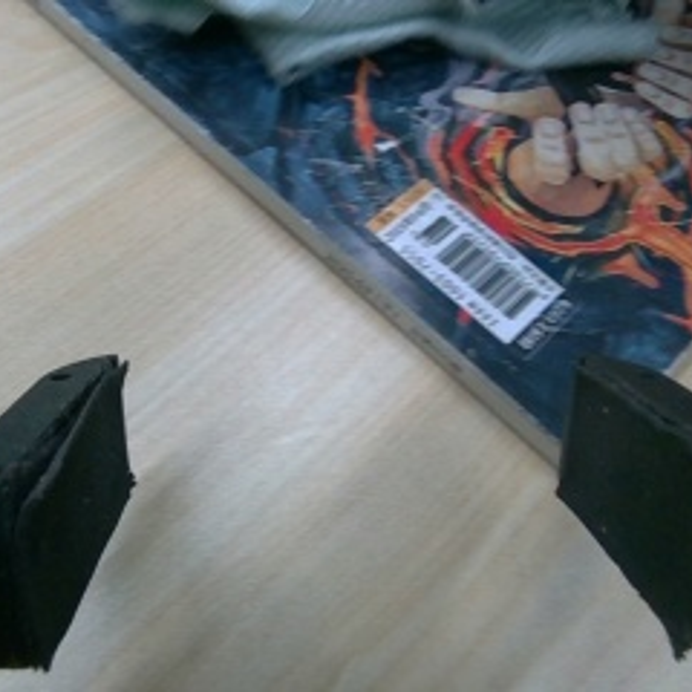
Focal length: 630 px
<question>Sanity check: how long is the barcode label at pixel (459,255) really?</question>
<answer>3.6 cm</answer>
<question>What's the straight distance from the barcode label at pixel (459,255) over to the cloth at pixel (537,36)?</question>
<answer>7.8 cm</answer>
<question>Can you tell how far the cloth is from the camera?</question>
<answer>16.6 cm</answer>
